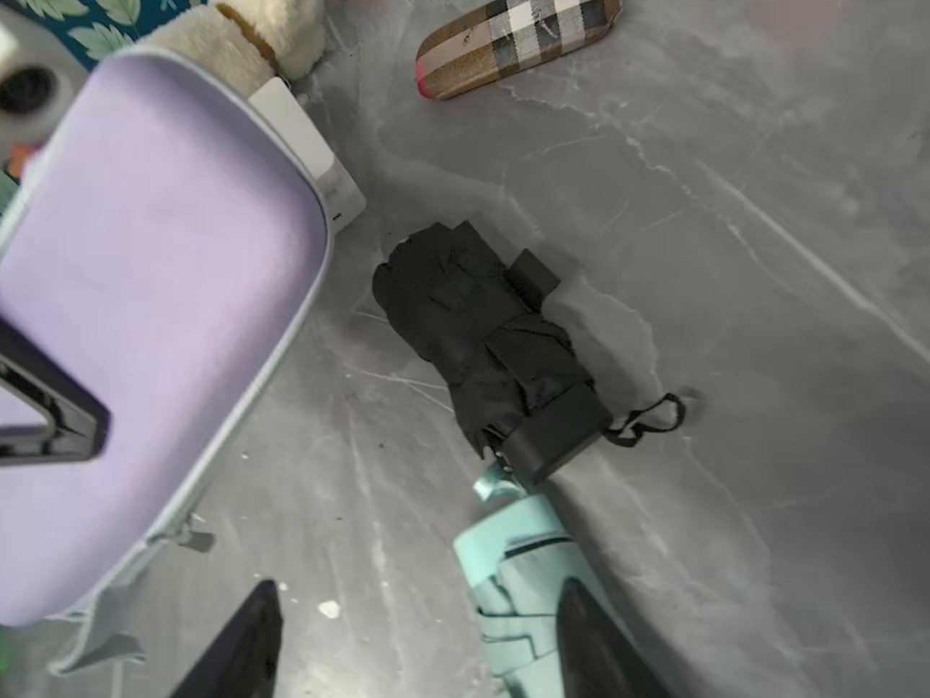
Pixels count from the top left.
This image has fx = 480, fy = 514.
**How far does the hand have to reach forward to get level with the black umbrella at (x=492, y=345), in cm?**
About 17.4 cm

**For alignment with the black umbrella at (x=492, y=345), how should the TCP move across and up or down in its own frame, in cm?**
4.7 cm to the right / 3.8 cm down

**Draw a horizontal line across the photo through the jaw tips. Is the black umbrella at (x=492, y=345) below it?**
No

